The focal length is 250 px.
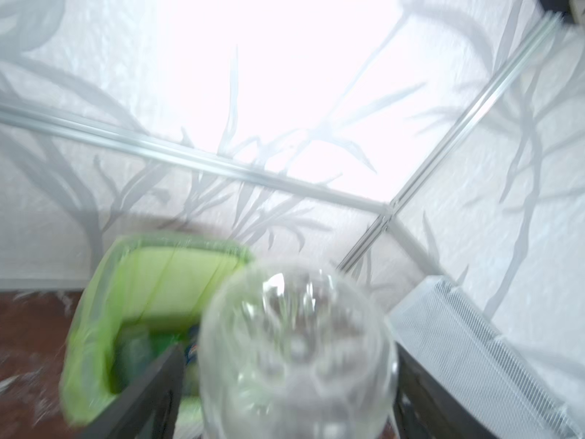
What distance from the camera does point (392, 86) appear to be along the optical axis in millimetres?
576

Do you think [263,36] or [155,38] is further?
[263,36]

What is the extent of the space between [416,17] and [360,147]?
264 millimetres

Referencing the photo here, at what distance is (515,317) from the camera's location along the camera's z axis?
0.594 meters

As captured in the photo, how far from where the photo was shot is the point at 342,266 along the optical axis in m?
1.005

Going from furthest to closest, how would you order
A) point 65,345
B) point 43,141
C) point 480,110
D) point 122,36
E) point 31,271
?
point 480,110, point 31,271, point 65,345, point 43,141, point 122,36

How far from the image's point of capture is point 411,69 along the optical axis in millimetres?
564

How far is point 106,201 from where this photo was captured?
50.2cm

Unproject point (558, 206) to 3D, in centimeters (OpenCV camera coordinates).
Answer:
(58.5, -2.6, 56.3)

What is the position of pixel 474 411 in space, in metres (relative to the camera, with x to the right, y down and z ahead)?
(0.440, 0.432, 0.611)

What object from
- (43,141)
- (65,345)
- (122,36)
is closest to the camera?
(122,36)

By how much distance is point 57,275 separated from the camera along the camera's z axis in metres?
0.562

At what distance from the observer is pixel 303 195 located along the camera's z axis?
0.695 m

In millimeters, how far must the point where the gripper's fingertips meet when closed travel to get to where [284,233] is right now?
678

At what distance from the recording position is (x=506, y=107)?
2.138ft

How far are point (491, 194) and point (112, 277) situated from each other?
33.05 inches

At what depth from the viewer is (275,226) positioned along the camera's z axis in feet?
2.416

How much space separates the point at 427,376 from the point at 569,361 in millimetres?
731

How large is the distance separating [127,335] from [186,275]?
141 millimetres

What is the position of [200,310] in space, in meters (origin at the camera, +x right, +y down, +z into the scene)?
(-0.209, 0.193, 0.554)

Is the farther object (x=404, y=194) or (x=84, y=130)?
(x=404, y=194)

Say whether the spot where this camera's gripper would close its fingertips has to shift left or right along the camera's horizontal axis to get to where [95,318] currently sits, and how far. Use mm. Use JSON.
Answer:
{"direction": "left", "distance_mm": 228}

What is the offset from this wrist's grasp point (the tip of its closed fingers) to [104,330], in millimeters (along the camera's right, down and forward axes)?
(-220, 73, 190)

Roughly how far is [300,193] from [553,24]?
69.1 cm

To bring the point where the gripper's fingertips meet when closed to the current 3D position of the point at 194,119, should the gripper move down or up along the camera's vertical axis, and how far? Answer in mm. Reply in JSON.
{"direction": "up", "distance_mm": 231}

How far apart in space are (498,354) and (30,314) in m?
1.035

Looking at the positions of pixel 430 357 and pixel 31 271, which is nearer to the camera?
pixel 31 271
